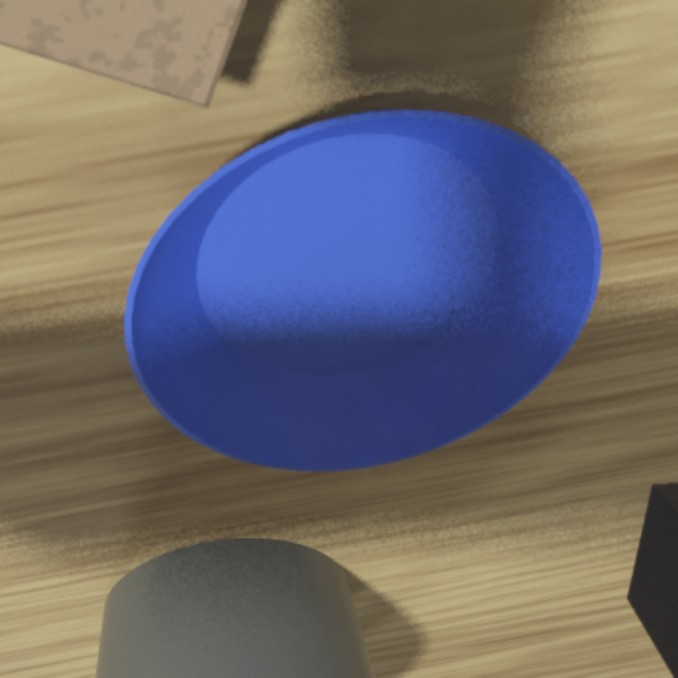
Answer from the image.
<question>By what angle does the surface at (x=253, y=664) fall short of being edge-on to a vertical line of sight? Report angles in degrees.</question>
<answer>4</answer>
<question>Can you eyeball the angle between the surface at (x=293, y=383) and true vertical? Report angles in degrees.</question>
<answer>41</answer>
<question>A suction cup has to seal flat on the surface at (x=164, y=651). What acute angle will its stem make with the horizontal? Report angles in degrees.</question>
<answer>4</answer>
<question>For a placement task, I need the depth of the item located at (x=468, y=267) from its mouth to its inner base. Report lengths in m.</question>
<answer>0.015</answer>
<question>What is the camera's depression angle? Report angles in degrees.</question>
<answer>44</answer>
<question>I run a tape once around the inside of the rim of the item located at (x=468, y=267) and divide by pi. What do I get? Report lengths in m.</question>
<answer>0.075</answer>
